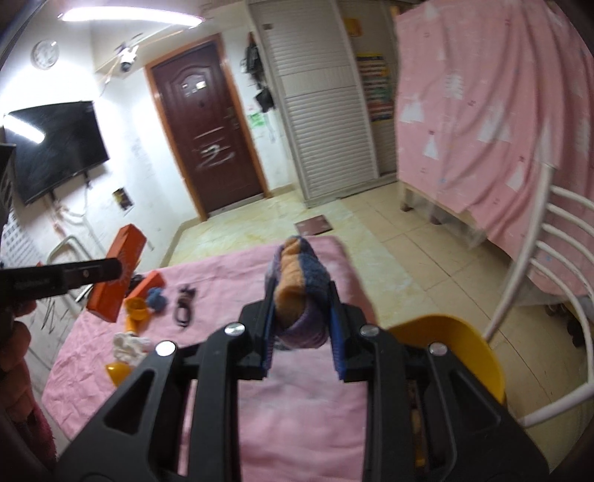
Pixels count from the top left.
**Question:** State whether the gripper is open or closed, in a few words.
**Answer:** Partly closed, around a soft bundle

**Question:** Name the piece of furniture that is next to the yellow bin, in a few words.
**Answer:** A white-framed chair

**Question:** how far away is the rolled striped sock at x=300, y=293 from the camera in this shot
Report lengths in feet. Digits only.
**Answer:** 0.3

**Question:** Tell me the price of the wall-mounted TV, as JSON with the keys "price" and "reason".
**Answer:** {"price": null, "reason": "The photo doesn't show what the TV cost."}

